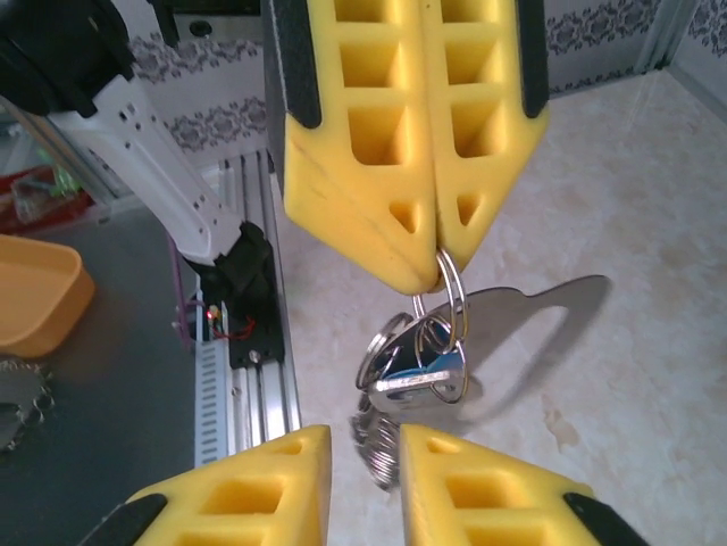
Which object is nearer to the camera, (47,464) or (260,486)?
(260,486)

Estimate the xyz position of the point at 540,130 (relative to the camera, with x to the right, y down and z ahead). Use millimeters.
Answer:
(34, -29, 86)

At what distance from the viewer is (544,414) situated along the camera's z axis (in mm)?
486

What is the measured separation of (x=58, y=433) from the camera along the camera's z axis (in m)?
0.56

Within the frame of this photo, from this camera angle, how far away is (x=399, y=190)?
0.08 metres

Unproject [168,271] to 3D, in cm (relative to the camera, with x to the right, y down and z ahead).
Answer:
(-29.9, -1.0, 68.3)

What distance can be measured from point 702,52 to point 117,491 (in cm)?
106.9

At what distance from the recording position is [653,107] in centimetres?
71.8

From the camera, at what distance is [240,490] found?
0.235 feet

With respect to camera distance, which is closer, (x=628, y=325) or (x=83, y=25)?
(x=83, y=25)

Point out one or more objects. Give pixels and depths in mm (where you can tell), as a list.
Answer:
- orange tray (34, 290): 681 mm
- key (433, 367)
- keyring (452, 287)

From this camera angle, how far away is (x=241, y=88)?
70.6cm

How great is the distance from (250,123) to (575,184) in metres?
0.53

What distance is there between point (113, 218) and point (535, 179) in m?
0.70

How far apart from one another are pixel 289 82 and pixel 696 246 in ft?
2.17

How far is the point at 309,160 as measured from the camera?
77mm

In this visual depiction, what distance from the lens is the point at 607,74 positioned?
2.735 feet

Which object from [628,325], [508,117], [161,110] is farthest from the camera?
[161,110]
